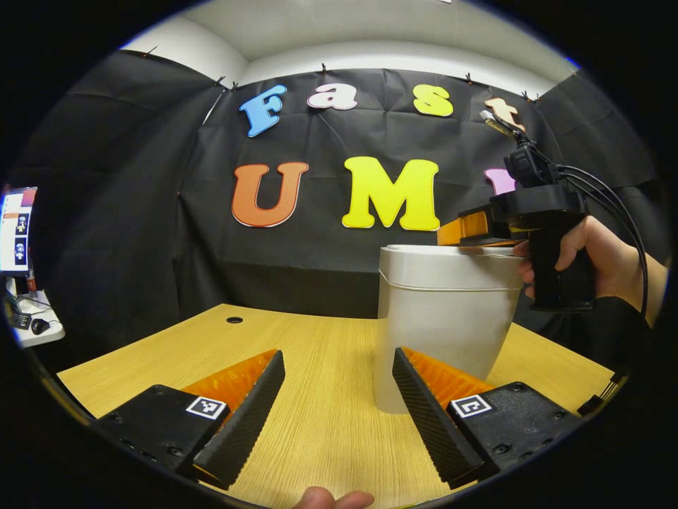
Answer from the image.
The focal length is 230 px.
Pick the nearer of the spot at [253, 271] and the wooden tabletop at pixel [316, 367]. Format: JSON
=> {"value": "wooden tabletop at pixel [316, 367]"}
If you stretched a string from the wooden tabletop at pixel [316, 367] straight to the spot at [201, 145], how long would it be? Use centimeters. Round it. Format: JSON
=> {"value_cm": 104}
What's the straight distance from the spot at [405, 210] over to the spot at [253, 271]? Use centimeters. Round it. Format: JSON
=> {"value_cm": 56}
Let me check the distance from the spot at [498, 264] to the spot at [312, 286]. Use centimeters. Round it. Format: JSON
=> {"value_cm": 57}
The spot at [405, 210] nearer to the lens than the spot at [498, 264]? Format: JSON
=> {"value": false}
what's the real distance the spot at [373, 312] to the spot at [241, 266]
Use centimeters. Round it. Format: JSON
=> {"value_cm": 48}
